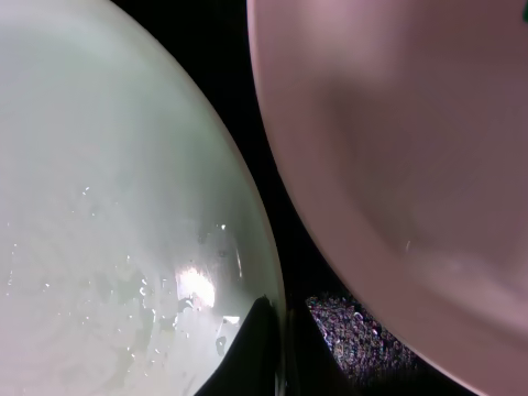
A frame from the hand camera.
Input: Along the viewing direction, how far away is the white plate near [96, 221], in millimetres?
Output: 109
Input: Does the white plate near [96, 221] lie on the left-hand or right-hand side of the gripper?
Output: left
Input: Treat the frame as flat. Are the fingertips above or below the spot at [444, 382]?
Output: above
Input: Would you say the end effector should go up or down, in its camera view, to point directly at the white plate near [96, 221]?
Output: up
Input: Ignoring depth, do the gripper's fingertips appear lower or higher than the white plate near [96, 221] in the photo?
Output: lower
